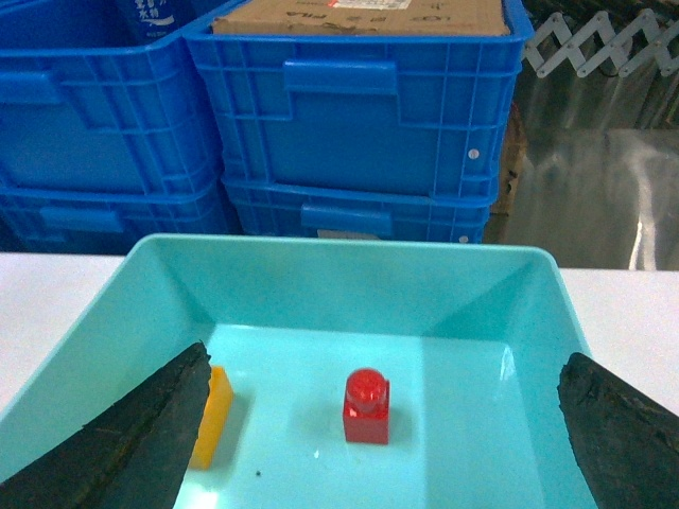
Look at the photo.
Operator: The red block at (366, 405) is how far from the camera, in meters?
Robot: 0.276 meters
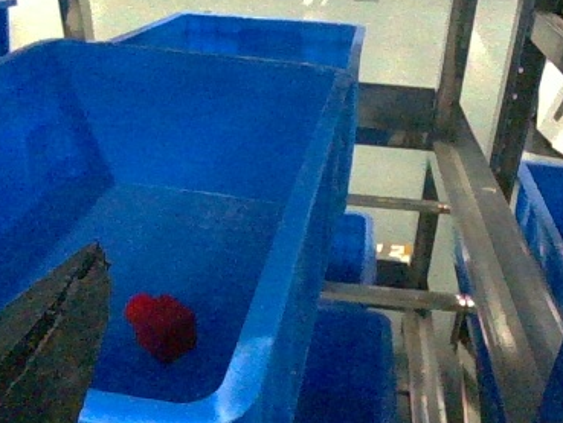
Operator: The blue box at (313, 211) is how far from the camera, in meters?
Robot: 0.379 meters
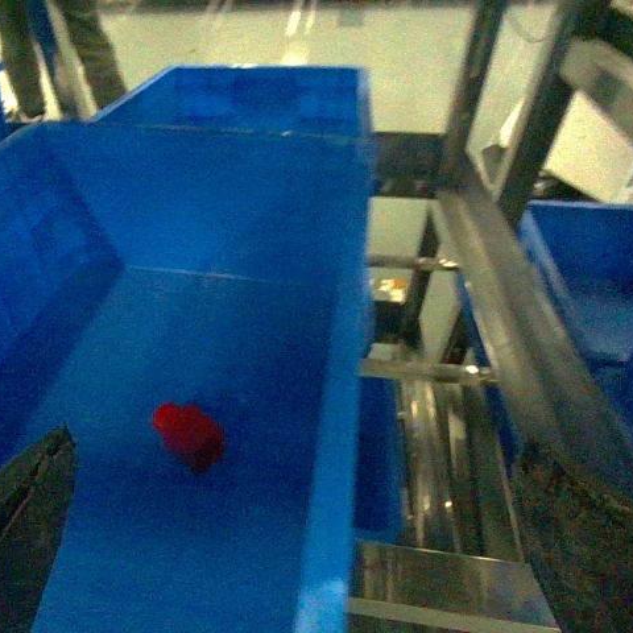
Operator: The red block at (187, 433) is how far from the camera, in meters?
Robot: 0.392 meters
